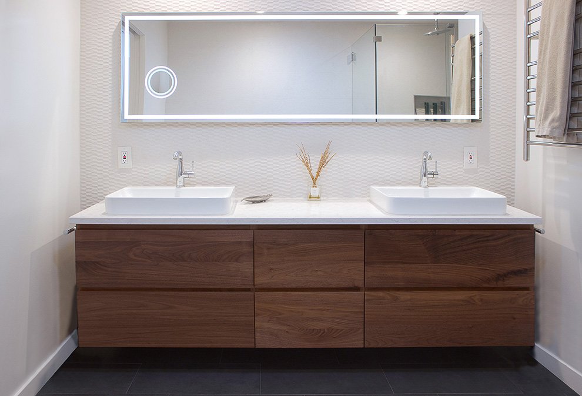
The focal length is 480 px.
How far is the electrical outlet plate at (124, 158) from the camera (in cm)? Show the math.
Edge pixels: (124, 146), (125, 168)
Actual span ≈ 11.8 cm
Span in the image = sqrt((125 - 124)^2 + (168 - 146)^2) = 22 px
Depth = focal length * actual span / span in the image = 480 * 11.8 / 22 = 257.5 cm
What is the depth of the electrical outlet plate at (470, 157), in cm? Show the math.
Edge pixels: (470, 146), (470, 169)
Actual span ≈ 11.9 cm
Span in the image = 169 - 146 = 23 px
Depth = focal length * actual span / span in the image = 480 * 11.9 / 23 = 248.3 cm
